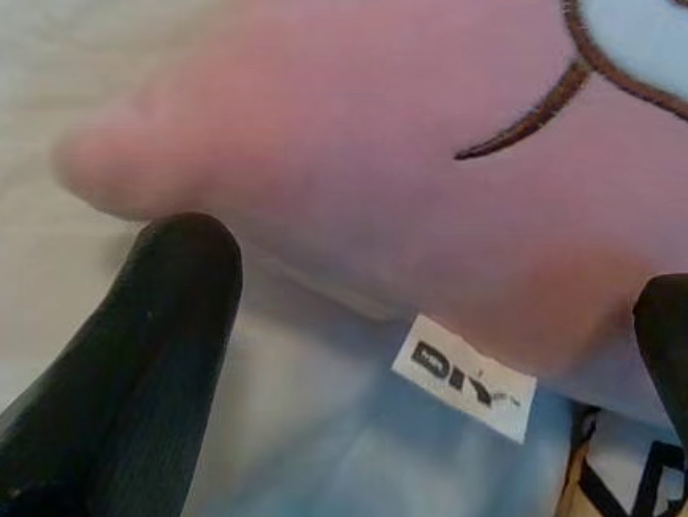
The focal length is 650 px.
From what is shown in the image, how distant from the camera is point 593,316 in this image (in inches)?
4.40

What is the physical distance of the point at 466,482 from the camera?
0.168 meters

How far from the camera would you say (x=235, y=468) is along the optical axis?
14.9 centimetres

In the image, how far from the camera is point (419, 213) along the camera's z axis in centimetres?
11.5

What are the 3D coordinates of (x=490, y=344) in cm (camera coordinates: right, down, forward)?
(2.8, 1.6, 12.0)

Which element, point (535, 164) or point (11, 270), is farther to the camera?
point (11, 270)

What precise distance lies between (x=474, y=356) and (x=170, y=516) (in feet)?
0.194

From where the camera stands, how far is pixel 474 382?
0.114m

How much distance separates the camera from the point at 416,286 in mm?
119

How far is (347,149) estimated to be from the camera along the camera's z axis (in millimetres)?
112

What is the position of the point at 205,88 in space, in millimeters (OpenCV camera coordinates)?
(-25, -31, 117)

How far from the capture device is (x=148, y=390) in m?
0.069

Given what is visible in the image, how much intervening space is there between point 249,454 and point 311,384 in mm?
21

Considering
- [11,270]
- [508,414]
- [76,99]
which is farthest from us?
[76,99]

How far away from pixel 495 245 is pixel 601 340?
0.082 ft

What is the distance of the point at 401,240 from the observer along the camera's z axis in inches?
4.59

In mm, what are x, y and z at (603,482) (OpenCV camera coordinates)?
(73, 63, 179)

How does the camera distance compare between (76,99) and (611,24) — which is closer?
(611,24)

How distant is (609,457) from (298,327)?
3.83 inches

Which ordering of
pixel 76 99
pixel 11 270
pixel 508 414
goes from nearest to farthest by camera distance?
1. pixel 508 414
2. pixel 11 270
3. pixel 76 99

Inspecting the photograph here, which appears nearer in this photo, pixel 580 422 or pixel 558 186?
pixel 558 186

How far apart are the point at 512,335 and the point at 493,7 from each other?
6.1 centimetres

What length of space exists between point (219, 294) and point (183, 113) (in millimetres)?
40
